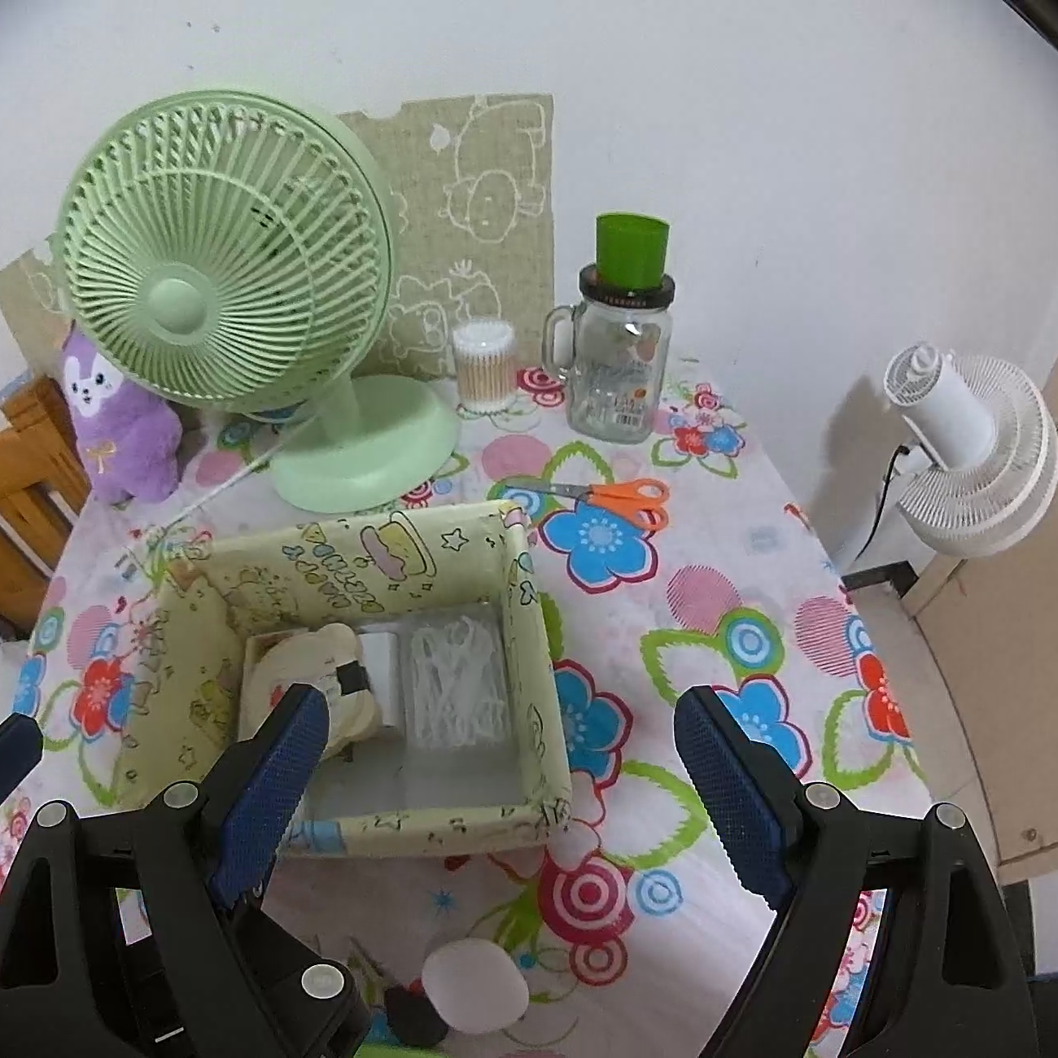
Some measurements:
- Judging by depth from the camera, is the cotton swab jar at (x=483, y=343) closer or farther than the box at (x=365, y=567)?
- farther
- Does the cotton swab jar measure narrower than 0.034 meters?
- no
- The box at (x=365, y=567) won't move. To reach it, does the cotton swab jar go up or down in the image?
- down
